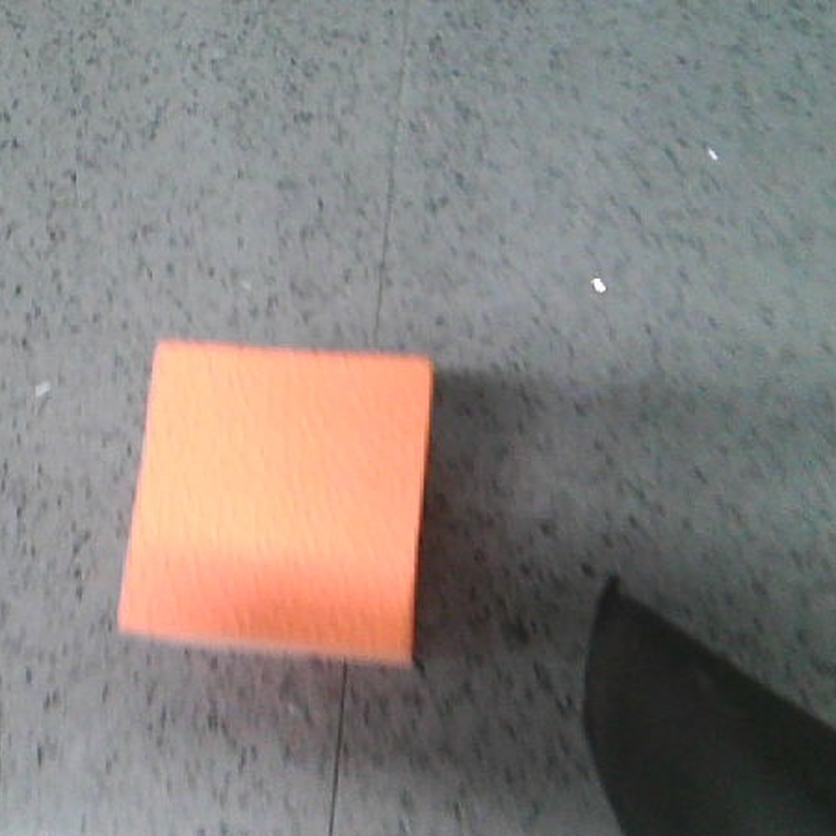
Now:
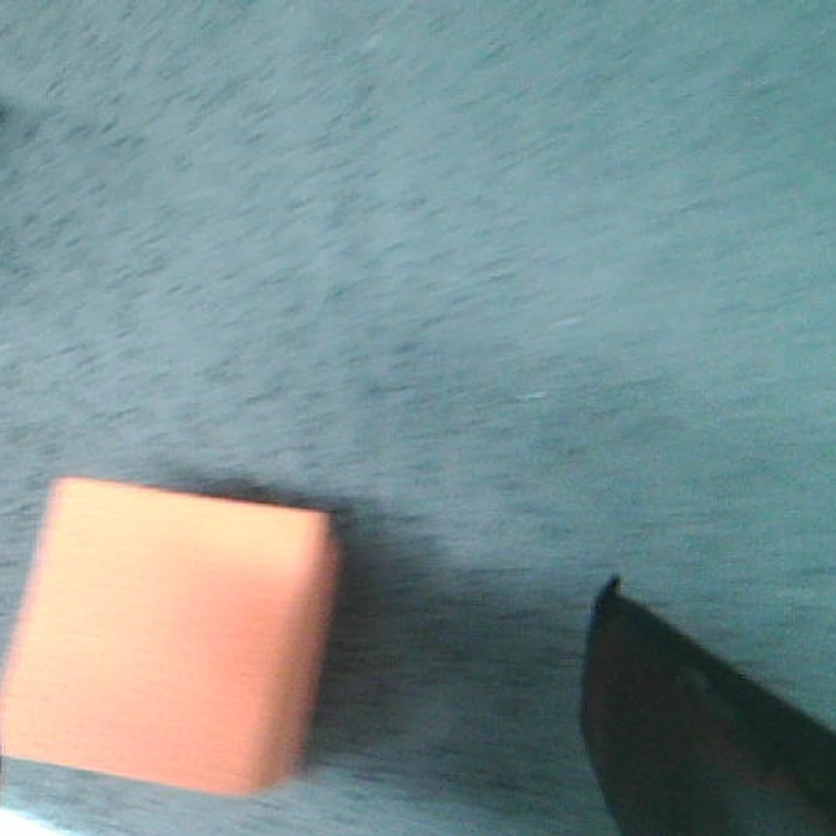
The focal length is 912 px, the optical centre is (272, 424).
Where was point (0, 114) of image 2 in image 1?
out of view
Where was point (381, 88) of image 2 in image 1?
out of view
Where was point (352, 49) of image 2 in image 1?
out of view
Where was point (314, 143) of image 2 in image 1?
out of view
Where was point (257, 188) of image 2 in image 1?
out of view
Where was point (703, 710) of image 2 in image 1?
on the gripper
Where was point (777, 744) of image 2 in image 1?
on the gripper
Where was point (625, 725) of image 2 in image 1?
on the gripper
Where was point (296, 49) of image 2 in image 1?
out of view
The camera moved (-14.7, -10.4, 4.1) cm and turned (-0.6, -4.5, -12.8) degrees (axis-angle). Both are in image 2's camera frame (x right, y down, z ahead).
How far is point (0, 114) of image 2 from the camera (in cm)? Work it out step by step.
Match in image 1: out of view, so can't triangulate
Depth ≈ 30.5 cm
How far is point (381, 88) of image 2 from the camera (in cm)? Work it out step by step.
Match in image 1: out of view, so can't triangulate
Depth ≈ 29.5 cm
